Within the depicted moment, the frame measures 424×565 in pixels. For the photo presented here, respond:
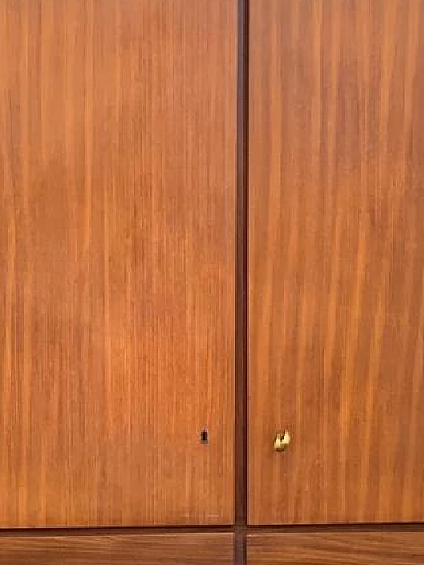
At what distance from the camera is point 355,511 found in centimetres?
156

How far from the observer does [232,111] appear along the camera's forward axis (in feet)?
4.92

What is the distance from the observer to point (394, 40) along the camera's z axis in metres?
1.50

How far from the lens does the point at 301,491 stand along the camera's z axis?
5.09 feet

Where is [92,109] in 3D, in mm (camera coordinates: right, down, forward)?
(-153, -219, 1489)

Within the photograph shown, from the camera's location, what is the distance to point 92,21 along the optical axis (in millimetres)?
1480

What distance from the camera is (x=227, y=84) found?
4.91 ft

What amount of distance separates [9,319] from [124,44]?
38 centimetres

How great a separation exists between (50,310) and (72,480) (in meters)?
0.23

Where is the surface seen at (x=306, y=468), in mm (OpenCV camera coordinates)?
(131, 255, 1550)

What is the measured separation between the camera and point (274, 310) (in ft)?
5.01

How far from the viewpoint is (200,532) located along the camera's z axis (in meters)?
1.55

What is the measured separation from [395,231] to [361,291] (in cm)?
9

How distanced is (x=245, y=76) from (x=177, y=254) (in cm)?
24

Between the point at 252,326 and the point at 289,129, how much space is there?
0.26m

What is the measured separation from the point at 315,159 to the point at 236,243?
15cm

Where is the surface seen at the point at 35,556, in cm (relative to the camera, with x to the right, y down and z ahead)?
(-24, 38, 154)

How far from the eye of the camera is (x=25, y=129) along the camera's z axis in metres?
1.49
